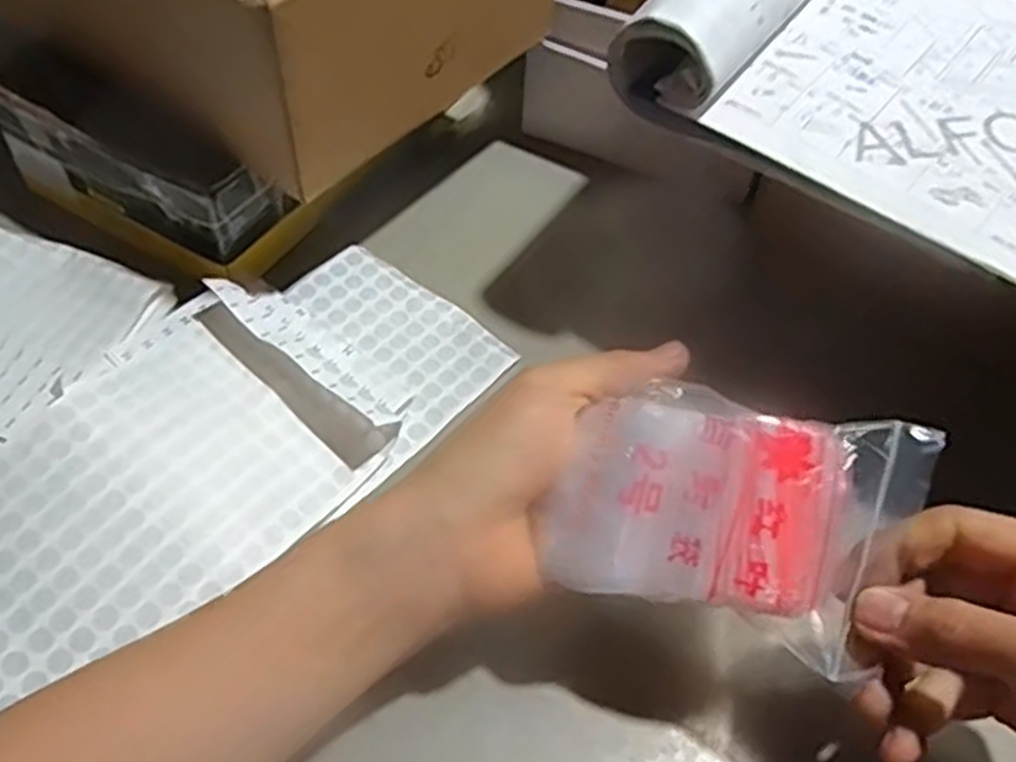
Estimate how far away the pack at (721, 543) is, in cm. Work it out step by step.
Edge pixels: (582, 416), (907, 520)
Physical size: about 12.1 cm
Size in the image = sqrt((907 - 582)^2 + (520 - 416)^2) = 341 px
Focal length: about 870 px
Distance = focal length * physical size / size in the image = 870 * 12.1 / 341 = 30.9 cm
